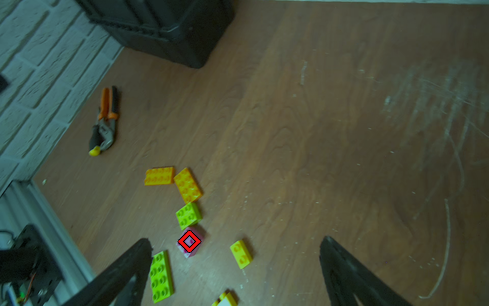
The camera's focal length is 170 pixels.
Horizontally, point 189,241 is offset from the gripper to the left.
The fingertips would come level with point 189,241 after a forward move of 0.130 m.
